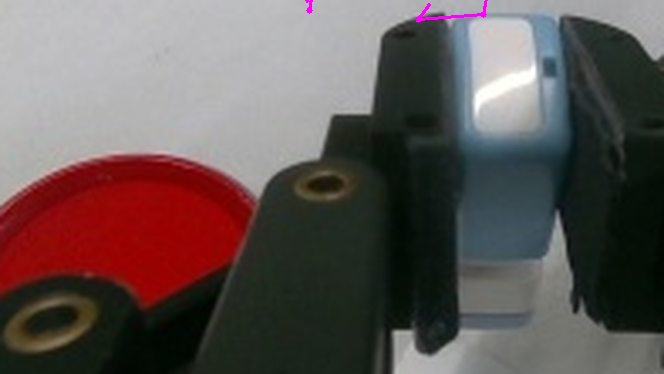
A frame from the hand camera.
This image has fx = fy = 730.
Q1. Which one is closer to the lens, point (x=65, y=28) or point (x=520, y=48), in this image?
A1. point (x=520, y=48)

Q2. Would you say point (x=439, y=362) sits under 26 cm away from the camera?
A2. yes

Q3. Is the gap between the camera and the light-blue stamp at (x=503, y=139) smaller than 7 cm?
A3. no

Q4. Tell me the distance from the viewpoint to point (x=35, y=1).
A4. 25.8 cm

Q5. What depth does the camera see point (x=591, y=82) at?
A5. 9.1 cm

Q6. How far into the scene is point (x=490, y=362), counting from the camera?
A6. 19.2 cm

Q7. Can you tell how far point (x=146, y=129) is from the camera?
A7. 23.2 cm

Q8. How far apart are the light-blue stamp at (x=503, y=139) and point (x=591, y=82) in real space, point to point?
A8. 1.4 cm

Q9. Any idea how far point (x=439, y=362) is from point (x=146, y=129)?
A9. 11.2 cm

